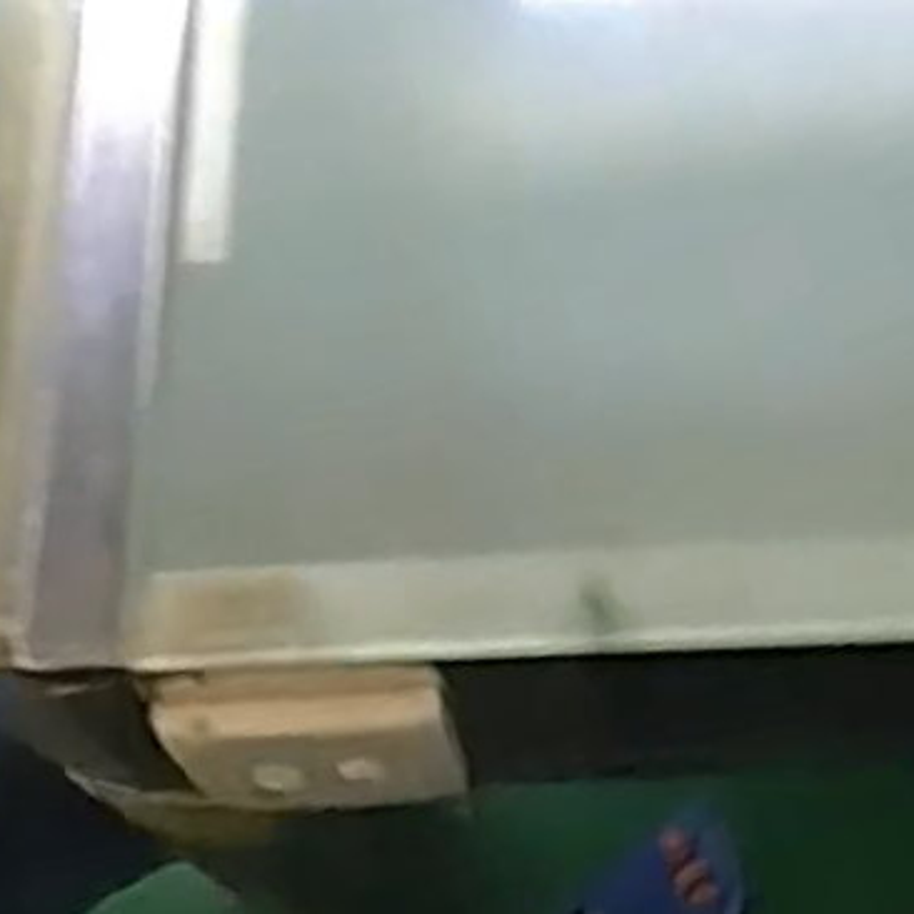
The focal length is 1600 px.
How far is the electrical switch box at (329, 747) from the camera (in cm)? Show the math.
Endpoints: (159, 741), (455, 731)
Physical size ≈ 9.7 cm
Size in the image = √((455 - 159)² + (741 - 731)²) = 296 px
Depth = focal length · physical size / size in the image = 1600 · 9.7 / 296 = 52.4 cm
